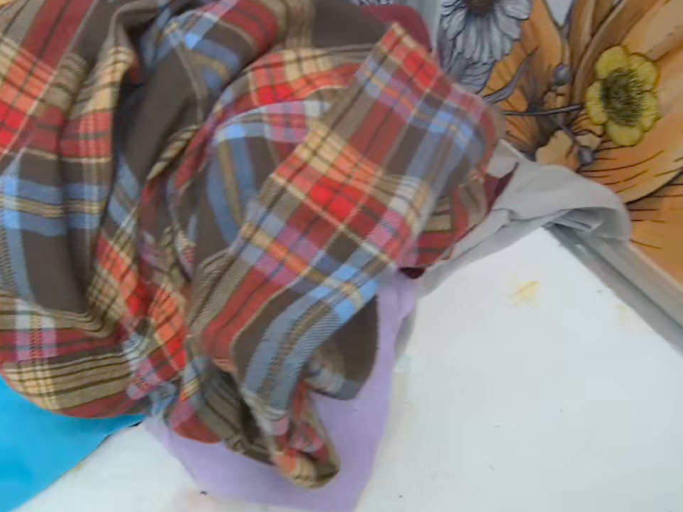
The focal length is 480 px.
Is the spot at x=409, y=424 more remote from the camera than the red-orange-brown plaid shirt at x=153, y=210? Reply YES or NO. YES
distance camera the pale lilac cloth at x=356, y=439 approx. 23.9 centimetres
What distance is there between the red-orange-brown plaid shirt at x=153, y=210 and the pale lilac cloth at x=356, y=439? approx. 14.5 centimetres
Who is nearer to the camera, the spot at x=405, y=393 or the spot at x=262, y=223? the spot at x=262, y=223
